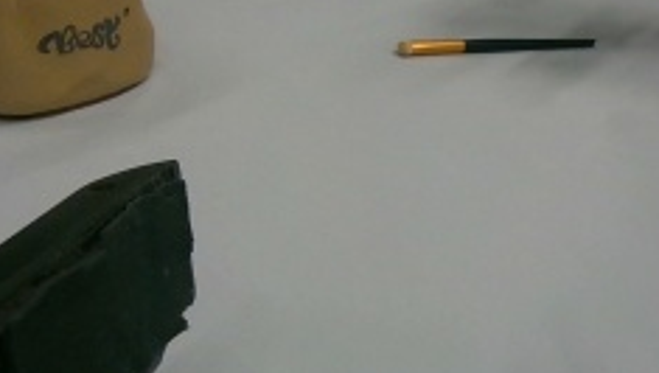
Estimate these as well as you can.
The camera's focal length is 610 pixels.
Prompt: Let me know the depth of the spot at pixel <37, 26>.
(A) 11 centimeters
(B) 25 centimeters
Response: (B)

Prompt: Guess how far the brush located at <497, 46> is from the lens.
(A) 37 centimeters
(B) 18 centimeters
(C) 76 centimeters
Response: (A)

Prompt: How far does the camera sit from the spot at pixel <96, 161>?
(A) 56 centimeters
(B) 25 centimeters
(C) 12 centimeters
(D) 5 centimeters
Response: (B)

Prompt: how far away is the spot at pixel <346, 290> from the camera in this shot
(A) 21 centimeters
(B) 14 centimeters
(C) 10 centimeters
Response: (A)

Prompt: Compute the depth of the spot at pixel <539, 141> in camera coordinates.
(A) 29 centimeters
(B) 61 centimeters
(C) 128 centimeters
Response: (A)

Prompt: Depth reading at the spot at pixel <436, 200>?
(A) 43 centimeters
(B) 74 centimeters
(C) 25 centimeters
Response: (C)

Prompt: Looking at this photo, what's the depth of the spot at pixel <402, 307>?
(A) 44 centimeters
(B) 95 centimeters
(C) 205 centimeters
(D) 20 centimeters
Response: (D)

